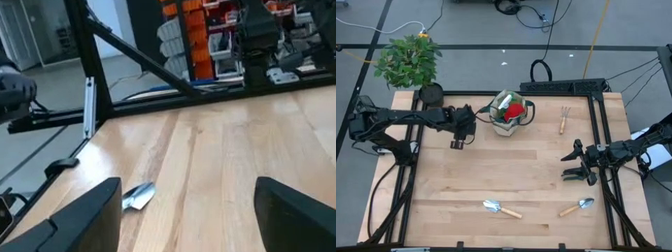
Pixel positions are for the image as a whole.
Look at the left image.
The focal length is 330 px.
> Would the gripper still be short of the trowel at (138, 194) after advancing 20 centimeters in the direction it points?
yep
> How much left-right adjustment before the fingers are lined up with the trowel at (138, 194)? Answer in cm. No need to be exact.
left 3 centimeters
